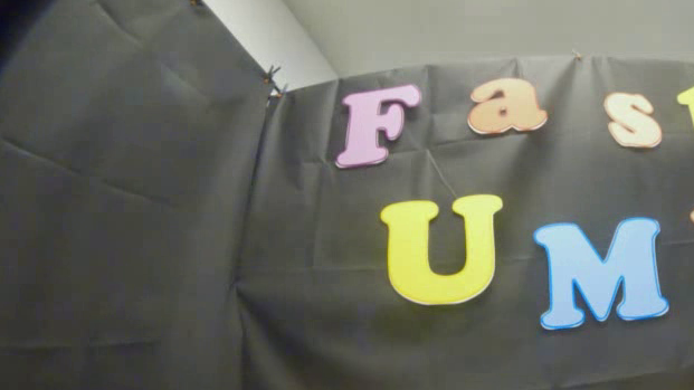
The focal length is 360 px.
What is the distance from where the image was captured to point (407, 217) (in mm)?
1035

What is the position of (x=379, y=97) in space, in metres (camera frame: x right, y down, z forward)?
(0.100, -0.418, 1.326)

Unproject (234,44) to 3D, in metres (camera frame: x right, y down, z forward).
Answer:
(-0.506, -0.670, 1.269)

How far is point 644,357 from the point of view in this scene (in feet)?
1.903

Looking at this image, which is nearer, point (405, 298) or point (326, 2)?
point (405, 298)

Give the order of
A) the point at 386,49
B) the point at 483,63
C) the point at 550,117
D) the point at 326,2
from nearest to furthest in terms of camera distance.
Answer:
the point at 550,117, the point at 483,63, the point at 326,2, the point at 386,49

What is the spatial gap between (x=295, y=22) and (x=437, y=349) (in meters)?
2.861

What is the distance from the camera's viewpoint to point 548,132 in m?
0.986

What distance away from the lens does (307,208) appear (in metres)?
1.192

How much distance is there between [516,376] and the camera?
72.9cm

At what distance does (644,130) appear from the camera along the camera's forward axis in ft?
2.772

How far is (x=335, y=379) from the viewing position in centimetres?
93.8

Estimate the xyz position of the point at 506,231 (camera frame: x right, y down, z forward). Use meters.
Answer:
(0.435, 0.112, 0.903)

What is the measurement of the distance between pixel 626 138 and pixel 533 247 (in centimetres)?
53.1

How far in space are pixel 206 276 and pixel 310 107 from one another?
817 mm

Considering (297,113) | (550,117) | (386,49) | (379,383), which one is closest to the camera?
(379,383)

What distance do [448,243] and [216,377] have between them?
0.829 metres

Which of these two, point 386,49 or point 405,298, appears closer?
point 405,298

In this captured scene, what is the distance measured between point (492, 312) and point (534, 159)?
0.537 m

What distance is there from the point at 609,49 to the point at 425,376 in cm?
284.9

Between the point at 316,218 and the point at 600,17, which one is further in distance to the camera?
the point at 600,17

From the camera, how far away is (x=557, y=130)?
0.978 meters

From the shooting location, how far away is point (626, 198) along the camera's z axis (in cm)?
78.9
